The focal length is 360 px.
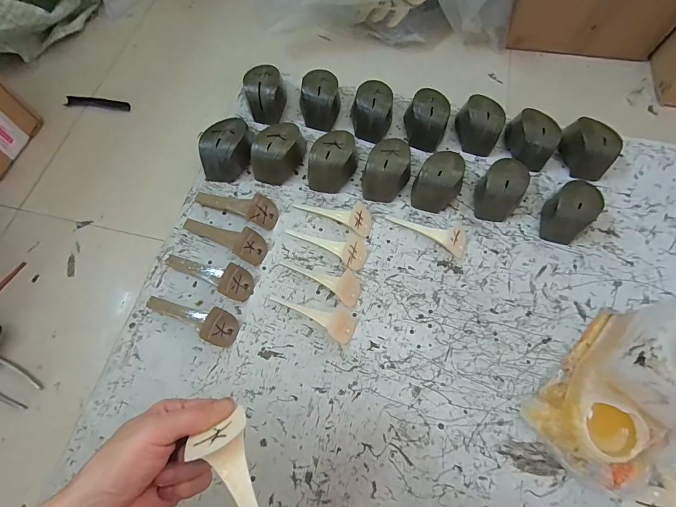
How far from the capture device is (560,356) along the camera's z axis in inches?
20.31

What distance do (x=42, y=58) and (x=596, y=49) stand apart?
3.744 feet

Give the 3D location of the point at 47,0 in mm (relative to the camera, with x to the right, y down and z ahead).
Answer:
(-581, -504, 720)

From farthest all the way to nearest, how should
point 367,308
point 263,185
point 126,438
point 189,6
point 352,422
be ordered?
point 189,6, point 263,185, point 367,308, point 352,422, point 126,438

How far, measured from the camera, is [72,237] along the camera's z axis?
0.593 metres

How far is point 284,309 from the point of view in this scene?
21.39 inches

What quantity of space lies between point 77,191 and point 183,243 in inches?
9.59

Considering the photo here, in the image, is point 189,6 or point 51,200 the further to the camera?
point 189,6

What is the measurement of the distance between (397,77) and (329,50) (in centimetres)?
16.0

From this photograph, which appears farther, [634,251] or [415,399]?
[634,251]

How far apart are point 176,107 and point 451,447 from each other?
740mm

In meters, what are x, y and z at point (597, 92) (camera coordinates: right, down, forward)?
(0.520, -0.322, 0.729)

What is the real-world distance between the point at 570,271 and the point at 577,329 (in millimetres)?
92

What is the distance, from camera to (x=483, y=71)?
74.7cm

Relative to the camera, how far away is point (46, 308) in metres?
0.547

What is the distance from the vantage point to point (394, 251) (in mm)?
583

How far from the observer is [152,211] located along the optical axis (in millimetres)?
626

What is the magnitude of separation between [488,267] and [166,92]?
0.680 meters

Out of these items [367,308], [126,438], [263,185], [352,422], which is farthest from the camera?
[263,185]

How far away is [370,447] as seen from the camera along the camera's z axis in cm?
47.4

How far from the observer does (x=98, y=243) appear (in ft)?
1.952

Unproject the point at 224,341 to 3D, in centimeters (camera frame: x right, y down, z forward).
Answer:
(-16.4, 12.7, 51.6)
